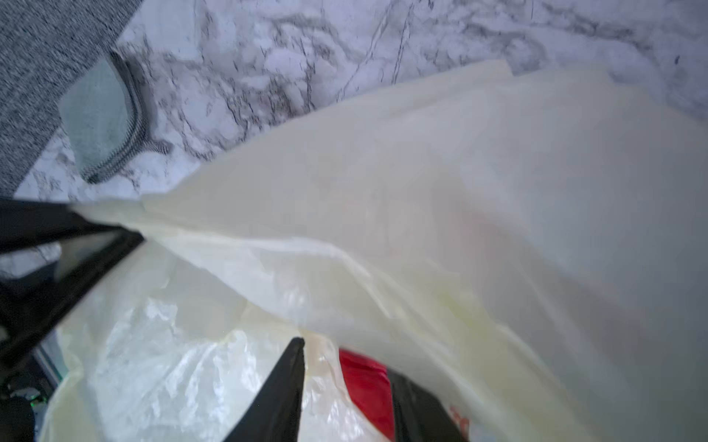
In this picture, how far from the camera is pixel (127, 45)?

36.9 centimetres, roughly.

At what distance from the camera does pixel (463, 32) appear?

About 27.1 centimetres.

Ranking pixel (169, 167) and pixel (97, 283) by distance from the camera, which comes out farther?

Pixel (169, 167).

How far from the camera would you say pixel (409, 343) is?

The depth is 14.1 centimetres.

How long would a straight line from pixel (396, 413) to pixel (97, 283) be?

The distance is about 14.2 centimetres.

